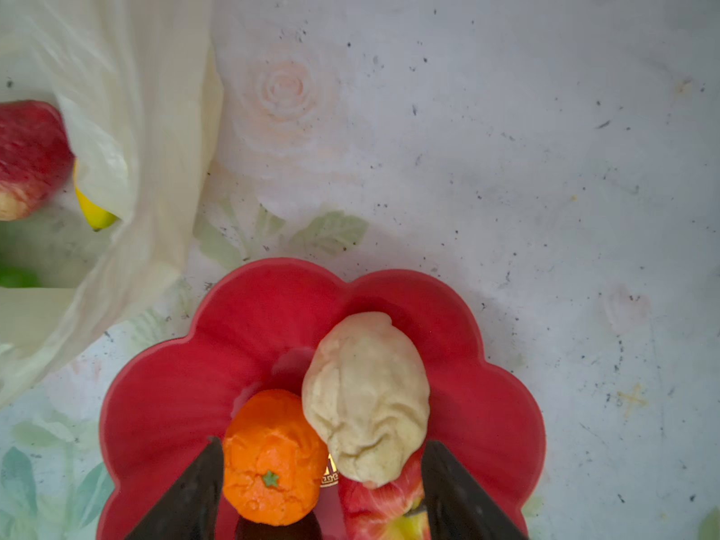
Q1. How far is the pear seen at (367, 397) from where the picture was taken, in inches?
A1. 5.5

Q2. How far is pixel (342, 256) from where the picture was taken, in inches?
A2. 8.3

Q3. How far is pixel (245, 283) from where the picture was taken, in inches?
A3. 6.1

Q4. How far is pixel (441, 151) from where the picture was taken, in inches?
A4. 8.7

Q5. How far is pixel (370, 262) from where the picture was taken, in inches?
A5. 8.4

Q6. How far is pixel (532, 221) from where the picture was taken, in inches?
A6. 9.2

